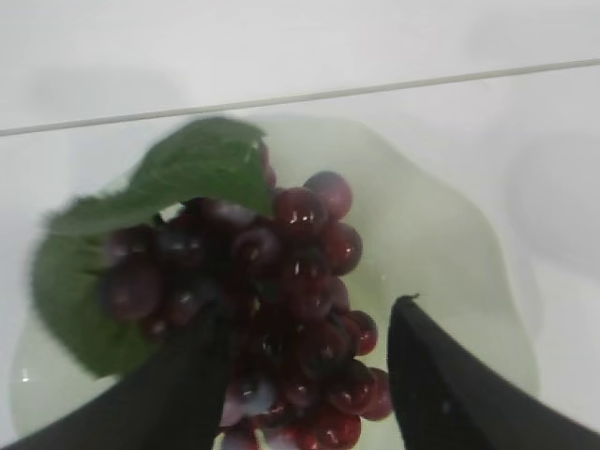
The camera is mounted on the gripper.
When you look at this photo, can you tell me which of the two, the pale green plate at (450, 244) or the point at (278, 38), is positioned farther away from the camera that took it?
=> the point at (278, 38)
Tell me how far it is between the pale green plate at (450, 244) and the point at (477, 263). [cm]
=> 1.8 centimeters
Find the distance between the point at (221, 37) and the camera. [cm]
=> 30.8 centimeters
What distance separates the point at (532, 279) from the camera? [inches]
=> 10.1 inches
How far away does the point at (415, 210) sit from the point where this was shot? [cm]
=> 26.6 centimeters
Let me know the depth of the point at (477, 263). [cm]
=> 25.9 centimeters
